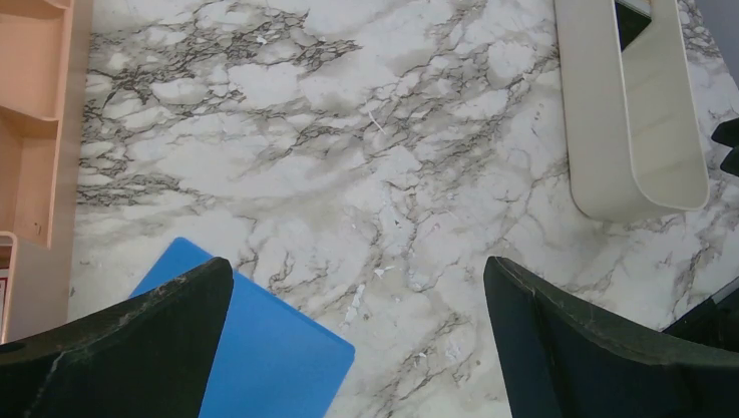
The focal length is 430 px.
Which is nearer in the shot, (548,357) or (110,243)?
(548,357)

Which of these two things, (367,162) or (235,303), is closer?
(235,303)

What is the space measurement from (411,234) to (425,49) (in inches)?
7.46

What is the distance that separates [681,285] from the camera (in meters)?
0.477

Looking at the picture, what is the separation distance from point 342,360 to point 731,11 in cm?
73.8

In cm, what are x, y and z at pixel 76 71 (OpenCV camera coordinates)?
(-19.9, -9.3, 29.9)

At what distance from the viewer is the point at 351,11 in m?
0.414

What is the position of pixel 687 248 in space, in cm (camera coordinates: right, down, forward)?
(37.3, 4.6, 49.4)

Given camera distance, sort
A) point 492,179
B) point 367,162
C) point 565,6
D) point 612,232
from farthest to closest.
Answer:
1. point 565,6
2. point 612,232
3. point 492,179
4. point 367,162

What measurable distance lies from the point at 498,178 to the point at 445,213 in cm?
7.3

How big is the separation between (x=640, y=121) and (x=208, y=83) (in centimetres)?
45.4

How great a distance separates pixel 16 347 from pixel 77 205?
0.265 meters

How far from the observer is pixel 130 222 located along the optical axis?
1.015ft

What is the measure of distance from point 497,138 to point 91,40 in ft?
1.181

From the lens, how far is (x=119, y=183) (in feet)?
1.027

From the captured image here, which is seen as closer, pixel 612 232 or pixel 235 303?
pixel 235 303

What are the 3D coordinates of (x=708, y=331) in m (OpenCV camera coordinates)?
(0.374, 0.135, 0.463)

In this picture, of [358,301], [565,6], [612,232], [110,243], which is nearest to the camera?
[110,243]

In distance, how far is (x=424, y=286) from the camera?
37.2 centimetres

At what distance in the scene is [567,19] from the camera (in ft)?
1.591

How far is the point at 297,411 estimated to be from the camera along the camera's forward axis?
311mm

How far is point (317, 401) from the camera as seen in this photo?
318 millimetres

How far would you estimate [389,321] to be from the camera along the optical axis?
1.164ft
